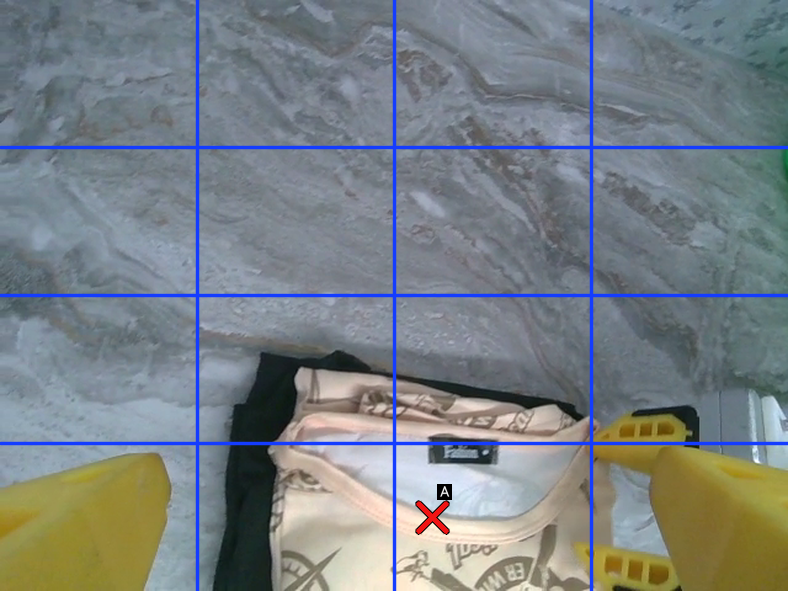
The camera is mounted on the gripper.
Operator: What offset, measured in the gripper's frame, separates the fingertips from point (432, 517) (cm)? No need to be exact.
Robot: Right: 2 cm; down: 16 cm; forward: 13 cm
